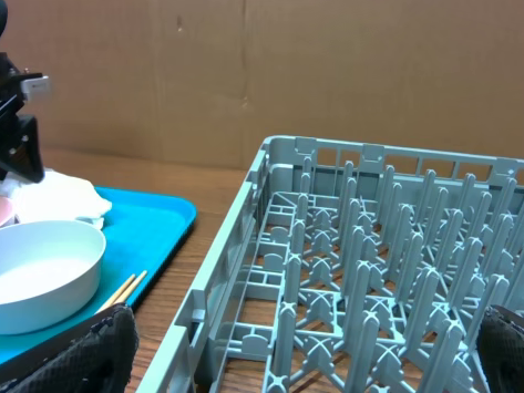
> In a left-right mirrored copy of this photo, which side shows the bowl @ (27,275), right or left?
Right
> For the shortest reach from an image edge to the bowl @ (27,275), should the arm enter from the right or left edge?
Left
